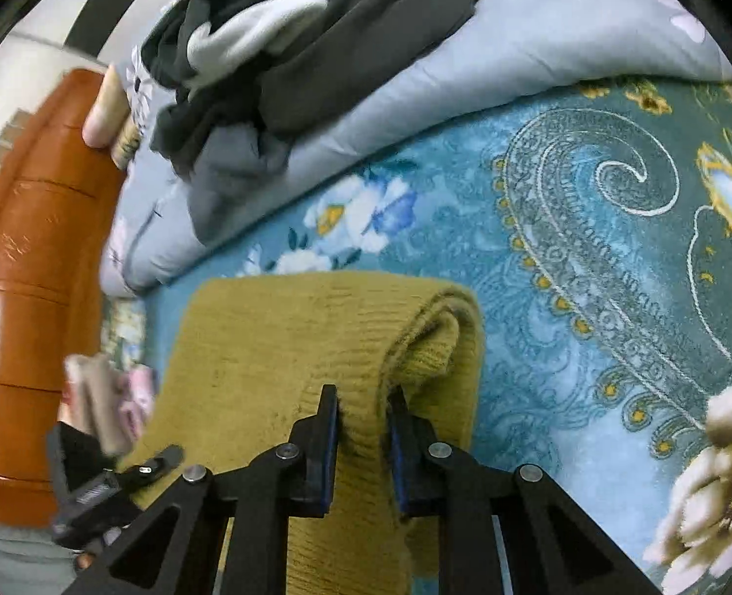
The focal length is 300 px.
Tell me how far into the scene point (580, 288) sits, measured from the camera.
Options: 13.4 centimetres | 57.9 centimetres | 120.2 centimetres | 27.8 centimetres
13.4 centimetres

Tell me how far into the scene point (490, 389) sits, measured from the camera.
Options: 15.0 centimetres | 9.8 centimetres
15.0 centimetres

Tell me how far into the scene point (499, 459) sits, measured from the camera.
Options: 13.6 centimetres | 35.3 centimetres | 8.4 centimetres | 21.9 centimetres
13.6 centimetres

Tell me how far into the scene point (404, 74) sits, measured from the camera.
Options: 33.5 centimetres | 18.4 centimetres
18.4 centimetres

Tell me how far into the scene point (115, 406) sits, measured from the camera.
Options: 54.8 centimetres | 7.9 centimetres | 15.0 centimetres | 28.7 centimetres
28.7 centimetres

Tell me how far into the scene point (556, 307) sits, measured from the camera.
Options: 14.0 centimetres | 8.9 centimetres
14.0 centimetres

